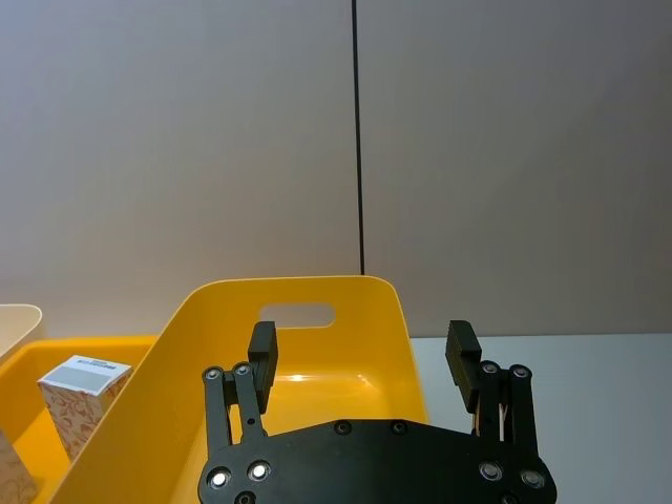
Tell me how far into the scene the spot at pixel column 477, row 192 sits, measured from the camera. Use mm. 434 mm
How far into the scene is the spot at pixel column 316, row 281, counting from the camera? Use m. 0.419 m
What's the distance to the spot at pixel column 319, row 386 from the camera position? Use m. 0.440 m
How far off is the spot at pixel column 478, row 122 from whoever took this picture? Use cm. 40.3 cm
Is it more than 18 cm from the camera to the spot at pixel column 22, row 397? Yes
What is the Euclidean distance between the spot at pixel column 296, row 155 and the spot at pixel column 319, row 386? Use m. 0.245 m
